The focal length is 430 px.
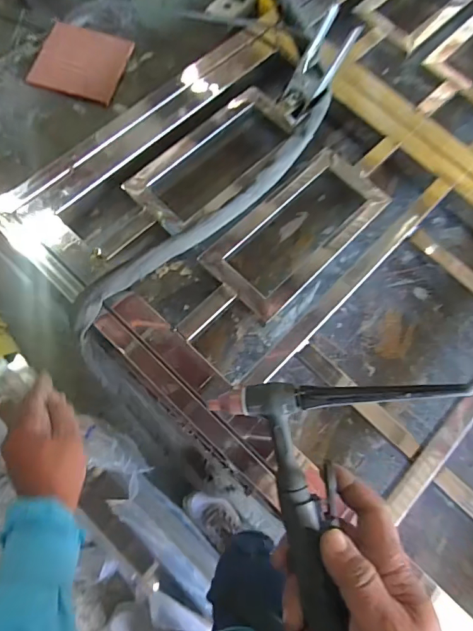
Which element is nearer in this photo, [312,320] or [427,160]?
[312,320]

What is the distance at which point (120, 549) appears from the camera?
0.984 metres

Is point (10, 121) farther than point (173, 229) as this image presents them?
Yes

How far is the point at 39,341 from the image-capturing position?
1.310 metres

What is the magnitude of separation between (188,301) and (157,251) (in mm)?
88

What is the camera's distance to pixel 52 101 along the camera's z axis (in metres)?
0.687

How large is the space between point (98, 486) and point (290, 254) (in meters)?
0.717

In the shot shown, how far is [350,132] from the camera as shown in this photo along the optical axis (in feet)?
2.373

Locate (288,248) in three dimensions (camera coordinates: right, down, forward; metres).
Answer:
(0.077, -0.101, 0.658)

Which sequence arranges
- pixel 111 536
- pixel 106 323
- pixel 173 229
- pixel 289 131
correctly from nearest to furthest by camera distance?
pixel 106 323 → pixel 173 229 → pixel 289 131 → pixel 111 536

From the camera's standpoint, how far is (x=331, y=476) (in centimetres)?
30.1

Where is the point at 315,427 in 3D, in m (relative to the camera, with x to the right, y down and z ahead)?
(0.104, 0.147, 0.574)

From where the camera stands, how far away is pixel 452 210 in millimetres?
708

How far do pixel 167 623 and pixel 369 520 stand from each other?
87.6cm

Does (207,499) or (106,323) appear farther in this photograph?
(207,499)

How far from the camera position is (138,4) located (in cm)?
76.2

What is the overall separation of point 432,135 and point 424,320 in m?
0.281

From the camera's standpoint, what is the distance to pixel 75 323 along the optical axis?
521mm

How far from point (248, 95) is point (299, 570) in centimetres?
63.5

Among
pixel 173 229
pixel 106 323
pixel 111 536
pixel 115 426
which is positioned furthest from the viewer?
pixel 115 426

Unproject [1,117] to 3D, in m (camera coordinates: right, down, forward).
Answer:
(-0.361, -0.303, 0.660)

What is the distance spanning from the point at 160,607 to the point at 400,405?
0.759 metres

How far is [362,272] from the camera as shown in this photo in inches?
23.76
